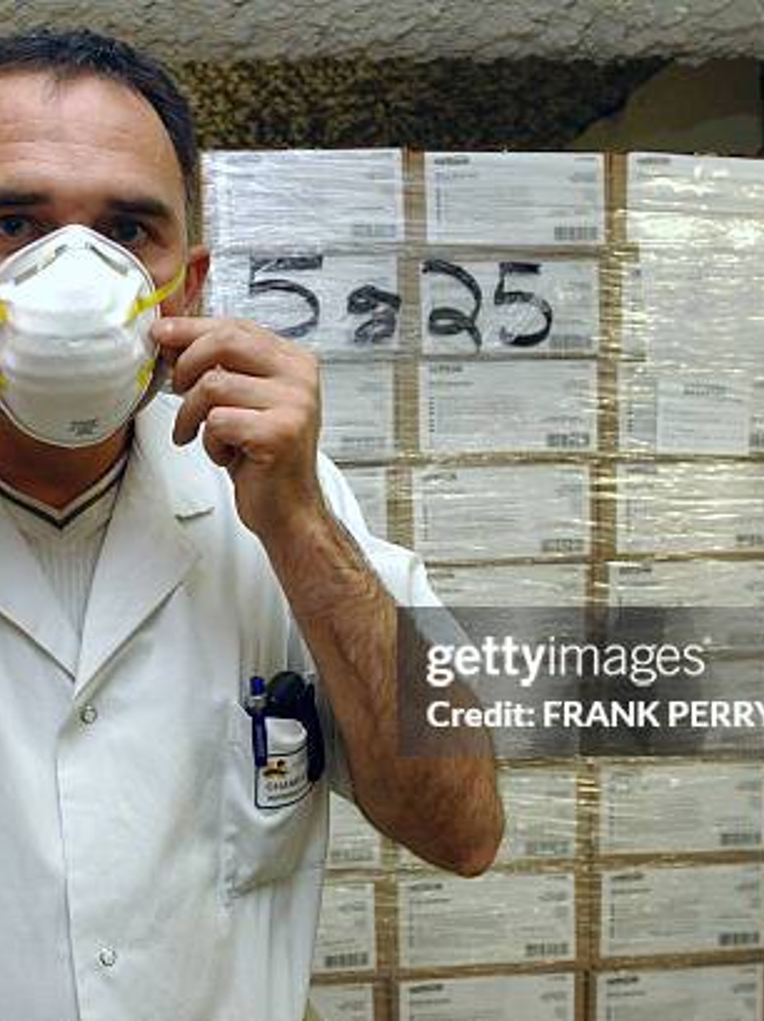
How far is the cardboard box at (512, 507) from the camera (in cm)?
205.9
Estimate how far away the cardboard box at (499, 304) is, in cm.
202.1
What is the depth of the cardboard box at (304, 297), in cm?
198.1
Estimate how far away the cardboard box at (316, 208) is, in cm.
196.4
